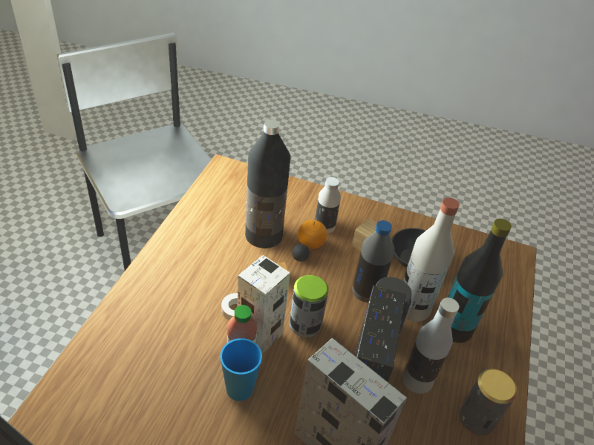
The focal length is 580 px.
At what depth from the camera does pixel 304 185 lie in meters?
1.511

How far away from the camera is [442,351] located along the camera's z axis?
1.005 meters

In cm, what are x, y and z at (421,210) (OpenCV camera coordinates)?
(60.4, -5.9, 283.1)

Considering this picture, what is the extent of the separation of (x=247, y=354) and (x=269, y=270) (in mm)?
156

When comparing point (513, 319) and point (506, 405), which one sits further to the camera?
point (513, 319)

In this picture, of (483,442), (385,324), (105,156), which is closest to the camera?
(385,324)

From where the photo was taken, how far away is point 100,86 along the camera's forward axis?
6.832ft

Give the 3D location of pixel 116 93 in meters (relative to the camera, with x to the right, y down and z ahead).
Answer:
(-0.659, -0.474, 2.134)

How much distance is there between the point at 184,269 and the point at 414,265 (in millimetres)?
493

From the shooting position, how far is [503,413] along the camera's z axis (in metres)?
0.996

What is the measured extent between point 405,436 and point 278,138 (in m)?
0.610

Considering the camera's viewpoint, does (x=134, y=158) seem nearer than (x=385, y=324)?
No

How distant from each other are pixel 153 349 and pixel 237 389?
0.202 meters

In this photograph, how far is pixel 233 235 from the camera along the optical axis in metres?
1.356

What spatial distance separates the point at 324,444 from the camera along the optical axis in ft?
3.141

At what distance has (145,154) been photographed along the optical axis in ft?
7.280

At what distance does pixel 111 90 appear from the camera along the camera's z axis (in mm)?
2114

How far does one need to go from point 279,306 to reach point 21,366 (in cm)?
138.3

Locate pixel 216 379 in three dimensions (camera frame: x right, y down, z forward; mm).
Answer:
(-150, 292, 1083)

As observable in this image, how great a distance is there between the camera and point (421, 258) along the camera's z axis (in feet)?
3.629

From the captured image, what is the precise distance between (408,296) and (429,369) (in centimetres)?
14.0

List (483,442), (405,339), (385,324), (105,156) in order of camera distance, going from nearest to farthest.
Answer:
(385,324), (483,442), (405,339), (105,156)
